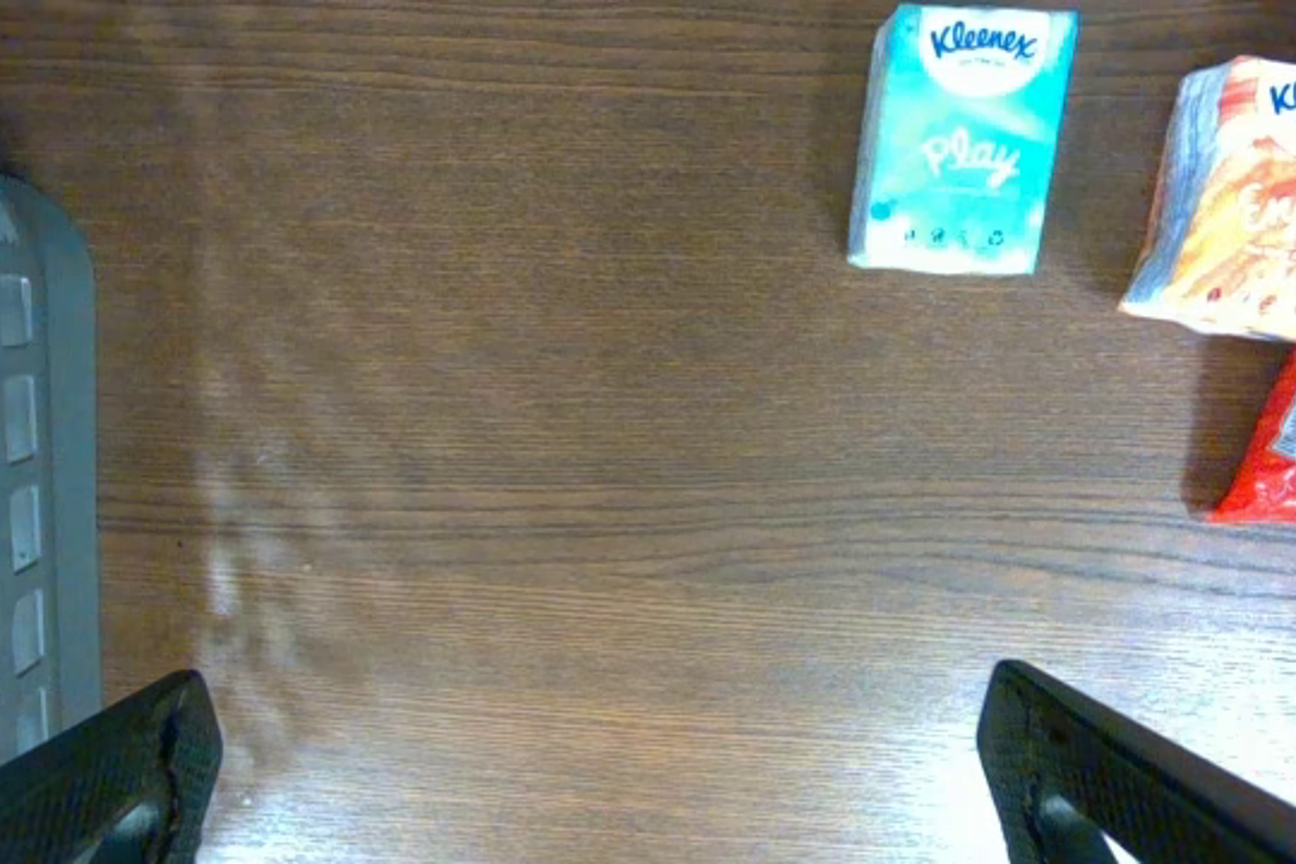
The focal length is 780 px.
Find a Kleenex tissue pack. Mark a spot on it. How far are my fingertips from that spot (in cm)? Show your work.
Where the fingertips would meet: at (596, 709), depth ≈ 9.5 cm
Kleenex tissue pack: at (973, 63), depth ≈ 22.6 cm
Ahead = object depth − fingertip depth = 22.6 − 9.5 = 13.1 cm
Right of the fingertips ≈ 10.9 cm
Down from the fingertips ≈ -14.2 cm
Straight-line distance = √(ahead² + right² + down²) = √(13.1² + 10.9² + (-14.2)²) = 22.2 cm
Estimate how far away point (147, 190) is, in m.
0.28
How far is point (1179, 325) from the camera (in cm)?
26.1
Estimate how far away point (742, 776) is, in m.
0.30
